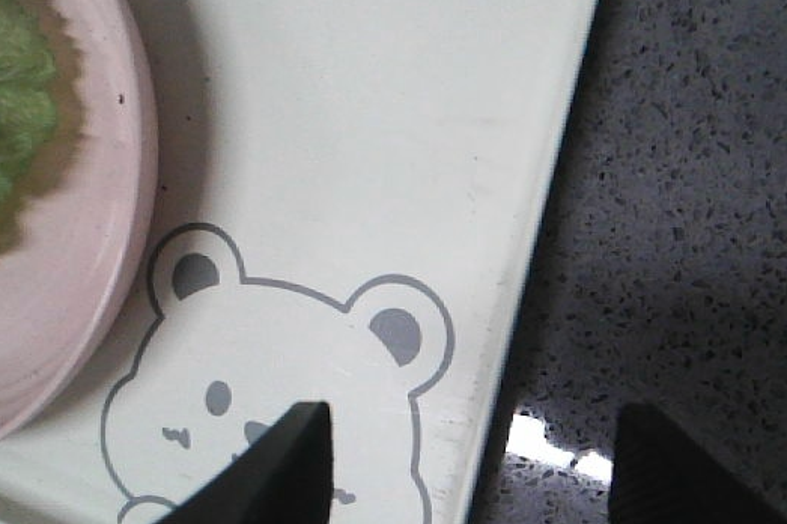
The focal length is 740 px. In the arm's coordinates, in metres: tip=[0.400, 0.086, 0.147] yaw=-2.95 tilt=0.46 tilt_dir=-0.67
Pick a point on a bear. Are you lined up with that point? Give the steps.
Bear: at (282, 369)
Spot straight below the gripper: (561, 377)
Gap right in the image: about -0.083 m
Gap up in the image: about -0.004 m
Image right, in the arm's axes = (cos(yaw), sin(yaw)) = (cos(-2.95), sin(-2.95)) = (-0.982, -0.190)
Image up, in the arm's axes = (-sin(yaw), cos(yaw)) = (0.190, -0.982)
Move = gap right * image right + gap up * image up = -0.083 * (-0.982, -0.190) + (-0.004) * (0.190, -0.982) = (0.081, 0.020) m
Goal = tip + move = (0.400, 0.086) + (0.081, 0.020) = (0.481, 0.106) m
Length of the move = sqrt(0.081^2 + 0.020^2) = 0.083 m
Lined up (within 0.02 m)? 0.083 >= 0.02, so no
